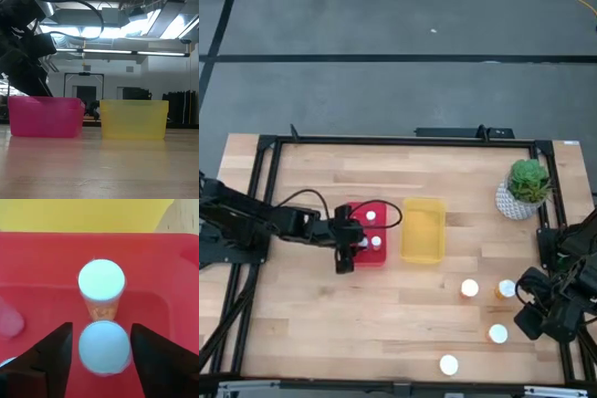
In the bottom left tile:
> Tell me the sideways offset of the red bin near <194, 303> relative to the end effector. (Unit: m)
Right by 0.06 meters
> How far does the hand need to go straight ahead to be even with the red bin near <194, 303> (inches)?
Approximately 1 inch
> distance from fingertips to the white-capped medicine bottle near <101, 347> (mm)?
Approximately 17 millimeters
